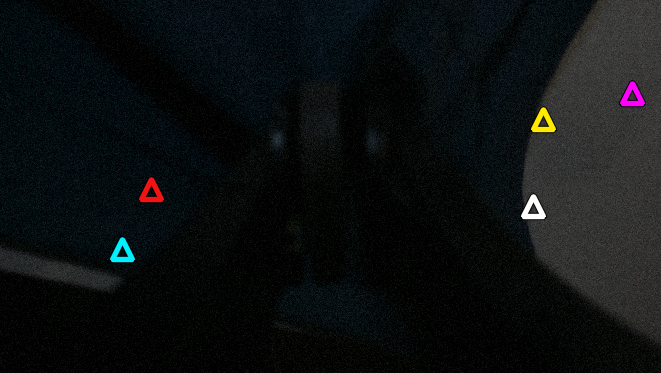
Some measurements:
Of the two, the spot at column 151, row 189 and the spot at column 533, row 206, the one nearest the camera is the spot at column 151, row 189.
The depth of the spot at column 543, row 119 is 208 millimetres.
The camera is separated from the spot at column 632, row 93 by 218 millimetres.
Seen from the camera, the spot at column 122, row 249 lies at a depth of 157 millimetres.
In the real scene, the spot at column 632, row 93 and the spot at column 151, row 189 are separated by 216 millimetres, point to point.
